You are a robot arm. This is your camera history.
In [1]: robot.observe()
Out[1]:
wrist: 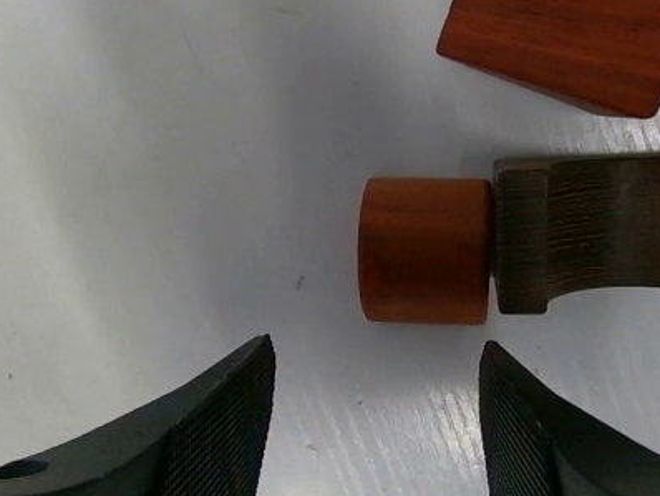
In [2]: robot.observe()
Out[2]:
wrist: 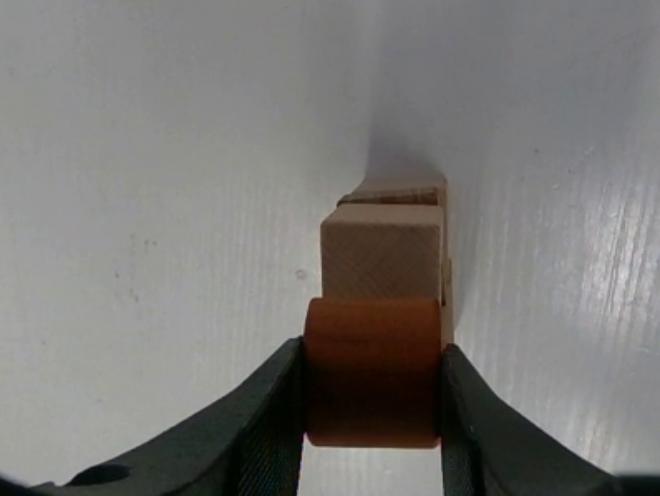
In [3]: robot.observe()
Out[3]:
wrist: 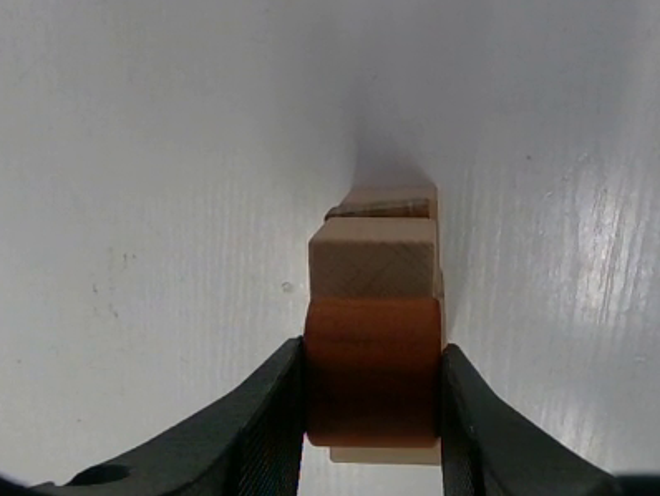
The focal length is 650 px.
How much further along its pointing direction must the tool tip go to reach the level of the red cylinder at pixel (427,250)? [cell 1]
The red cylinder at pixel (427,250) is 1.5 cm ahead.
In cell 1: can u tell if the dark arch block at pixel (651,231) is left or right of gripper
Should be right.
